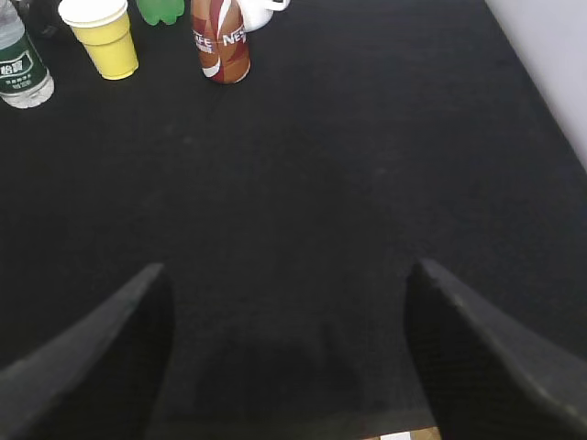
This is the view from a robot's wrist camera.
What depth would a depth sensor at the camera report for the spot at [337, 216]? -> About 38.9 centimetres
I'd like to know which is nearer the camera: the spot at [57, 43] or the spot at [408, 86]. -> The spot at [408, 86]
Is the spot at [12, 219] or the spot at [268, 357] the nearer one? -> The spot at [268, 357]
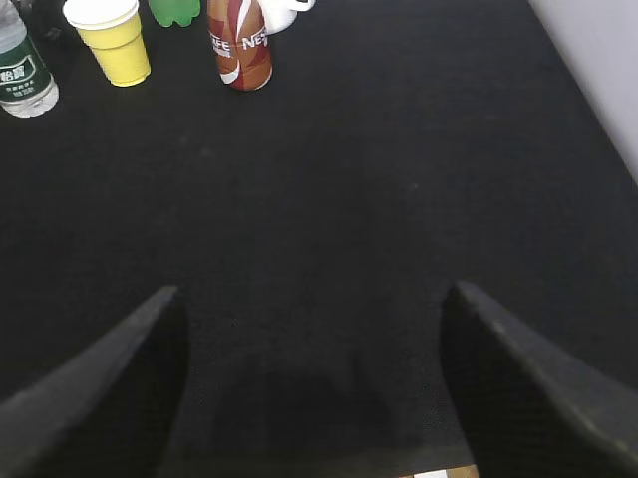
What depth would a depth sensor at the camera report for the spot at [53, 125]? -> About 48.4 centimetres
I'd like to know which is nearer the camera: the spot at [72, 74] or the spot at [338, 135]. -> The spot at [338, 135]
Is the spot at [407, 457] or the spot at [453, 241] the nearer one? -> The spot at [407, 457]
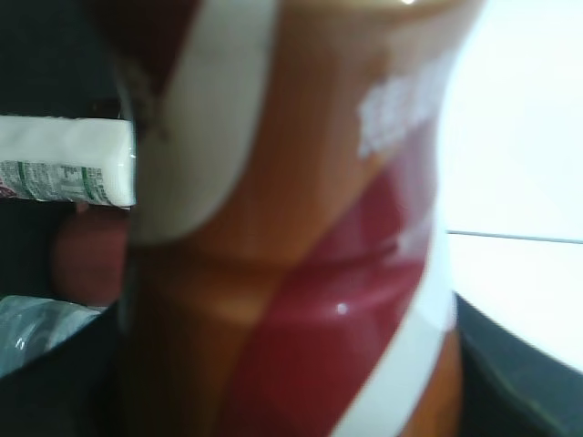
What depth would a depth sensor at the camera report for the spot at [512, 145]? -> About 41.6 centimetres
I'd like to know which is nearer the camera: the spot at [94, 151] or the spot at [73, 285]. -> The spot at [94, 151]
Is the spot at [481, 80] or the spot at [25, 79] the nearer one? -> The spot at [25, 79]
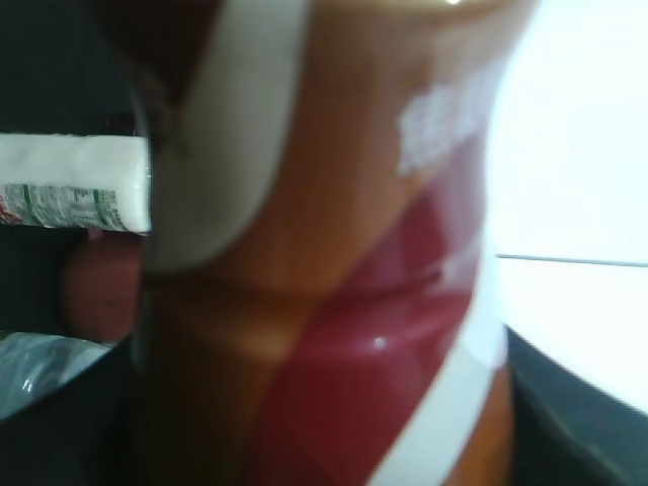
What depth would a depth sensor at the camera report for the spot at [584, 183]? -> About 41.3 centimetres
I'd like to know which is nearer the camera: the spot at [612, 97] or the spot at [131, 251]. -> The spot at [131, 251]
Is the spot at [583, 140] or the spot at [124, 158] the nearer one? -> The spot at [124, 158]
